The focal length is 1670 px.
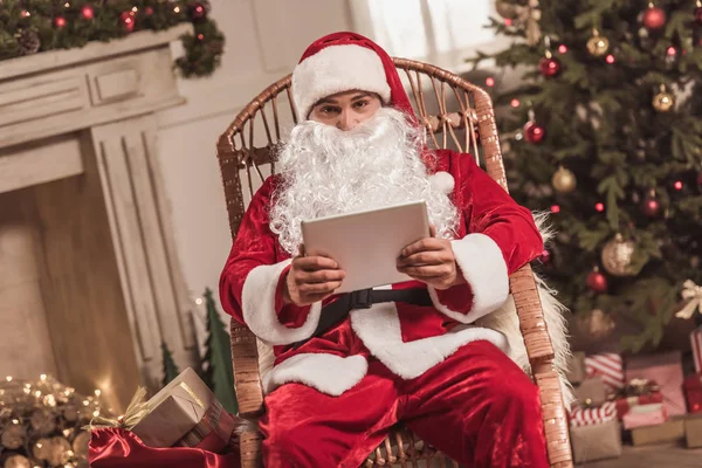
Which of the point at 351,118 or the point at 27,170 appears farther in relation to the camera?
the point at 27,170

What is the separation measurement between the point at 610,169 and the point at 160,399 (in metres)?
2.34

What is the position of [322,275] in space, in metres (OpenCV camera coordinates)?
(-0.06, 0.08, 3.35)

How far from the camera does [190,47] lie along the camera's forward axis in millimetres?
6479

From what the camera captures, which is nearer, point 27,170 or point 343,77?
point 343,77

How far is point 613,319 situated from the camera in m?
6.30

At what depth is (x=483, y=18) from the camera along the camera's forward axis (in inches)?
260

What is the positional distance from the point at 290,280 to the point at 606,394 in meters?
2.64

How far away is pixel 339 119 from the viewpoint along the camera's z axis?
4.10m

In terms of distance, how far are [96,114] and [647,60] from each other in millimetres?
2042

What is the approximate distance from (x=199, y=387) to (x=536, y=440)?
1050 millimetres

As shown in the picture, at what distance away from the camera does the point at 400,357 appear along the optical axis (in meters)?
3.63

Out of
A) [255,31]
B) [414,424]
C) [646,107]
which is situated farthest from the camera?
[255,31]

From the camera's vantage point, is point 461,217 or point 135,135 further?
point 135,135

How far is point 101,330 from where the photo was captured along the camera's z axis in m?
6.78

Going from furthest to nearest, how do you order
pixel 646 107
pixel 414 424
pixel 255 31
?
pixel 255 31, pixel 646 107, pixel 414 424

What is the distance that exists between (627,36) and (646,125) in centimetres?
32

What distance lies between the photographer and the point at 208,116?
669cm

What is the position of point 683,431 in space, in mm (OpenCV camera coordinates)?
(1094, 648, 5479)

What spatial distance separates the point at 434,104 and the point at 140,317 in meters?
1.43

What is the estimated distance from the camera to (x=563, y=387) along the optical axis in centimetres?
387

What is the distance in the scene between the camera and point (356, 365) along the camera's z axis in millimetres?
3646

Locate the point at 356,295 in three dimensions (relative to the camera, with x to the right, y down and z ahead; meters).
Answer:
(0.01, 0.14, 3.87)
